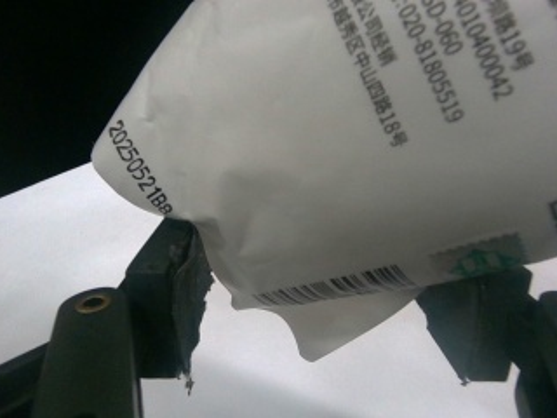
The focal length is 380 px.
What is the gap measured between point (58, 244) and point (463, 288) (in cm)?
26.2

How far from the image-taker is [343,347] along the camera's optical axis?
164mm

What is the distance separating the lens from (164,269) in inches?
2.84

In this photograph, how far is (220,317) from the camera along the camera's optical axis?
0.186 meters

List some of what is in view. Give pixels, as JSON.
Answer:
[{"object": "white pouch", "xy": [394, 148]}]

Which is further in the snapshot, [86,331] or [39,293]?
[39,293]

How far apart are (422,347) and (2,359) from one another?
191mm

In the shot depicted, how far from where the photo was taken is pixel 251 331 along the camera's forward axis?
0.176 m

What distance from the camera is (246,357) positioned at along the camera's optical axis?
164 mm

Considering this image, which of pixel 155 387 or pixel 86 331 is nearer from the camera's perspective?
pixel 86 331

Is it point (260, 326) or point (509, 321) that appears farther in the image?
point (260, 326)

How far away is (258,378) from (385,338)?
0.058 m

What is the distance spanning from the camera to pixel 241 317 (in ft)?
0.606

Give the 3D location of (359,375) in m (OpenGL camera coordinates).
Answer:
(0.032, -0.067, -0.152)

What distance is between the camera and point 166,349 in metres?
0.075

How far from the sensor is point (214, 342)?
0.567 feet

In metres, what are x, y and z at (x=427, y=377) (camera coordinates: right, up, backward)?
(0.058, -0.066, -0.148)

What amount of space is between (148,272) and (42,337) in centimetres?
15.5
